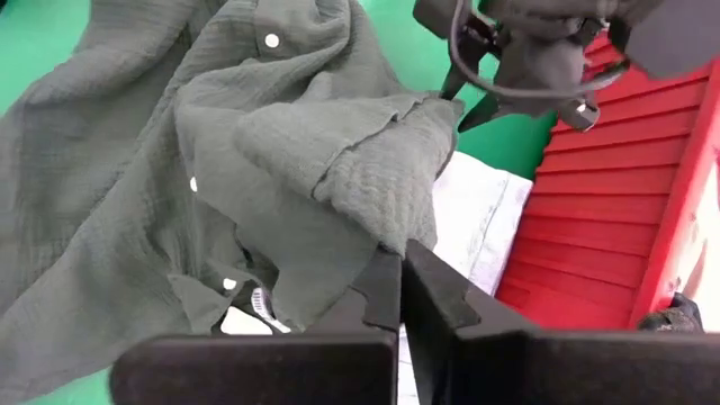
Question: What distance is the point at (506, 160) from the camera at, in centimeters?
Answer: 50.4cm

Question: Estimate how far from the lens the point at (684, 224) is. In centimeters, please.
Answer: 30.7cm

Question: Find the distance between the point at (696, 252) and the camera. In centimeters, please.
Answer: 41.6cm

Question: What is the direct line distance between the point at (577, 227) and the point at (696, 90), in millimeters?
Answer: 170mm

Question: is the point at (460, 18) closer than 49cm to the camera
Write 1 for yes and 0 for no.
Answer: 1

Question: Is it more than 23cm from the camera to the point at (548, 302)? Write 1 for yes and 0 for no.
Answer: 1

